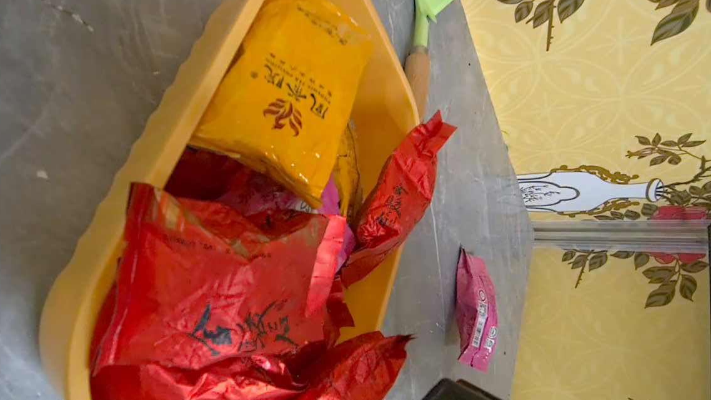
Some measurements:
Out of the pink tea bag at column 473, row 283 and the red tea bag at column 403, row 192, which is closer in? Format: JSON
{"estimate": "red tea bag"}

